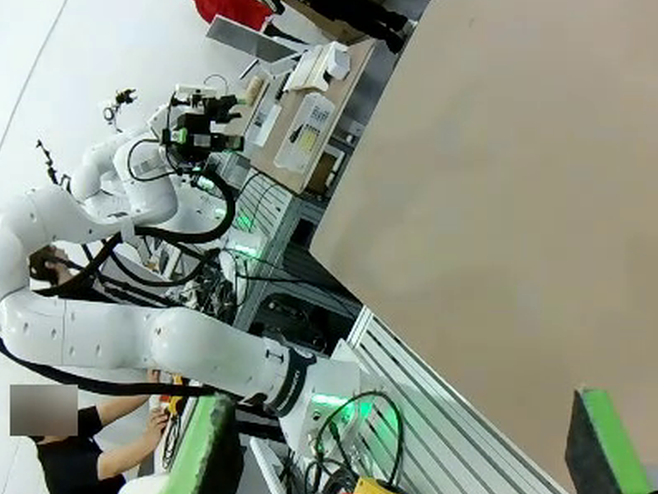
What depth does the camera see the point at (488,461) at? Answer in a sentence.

Relative to the camera, the point at (488,461) sits at a depth of 72.7 cm.

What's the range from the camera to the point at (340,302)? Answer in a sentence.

Measured from the camera, the point at (340,302) is 201.0 cm away.

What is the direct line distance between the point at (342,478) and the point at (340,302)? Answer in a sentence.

The actual distance between the point at (342,478) and the point at (340,302) is close to 105.2 cm.

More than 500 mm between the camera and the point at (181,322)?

Yep

